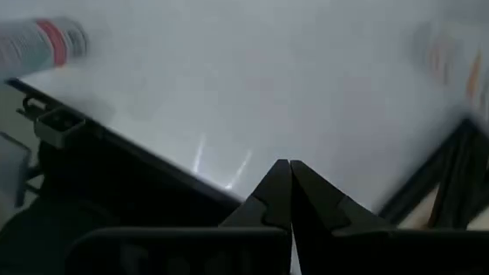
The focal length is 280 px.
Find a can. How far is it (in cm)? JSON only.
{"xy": [30, 46], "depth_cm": 28.6}
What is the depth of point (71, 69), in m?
0.381
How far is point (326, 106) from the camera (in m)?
0.304
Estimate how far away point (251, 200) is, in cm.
7.2
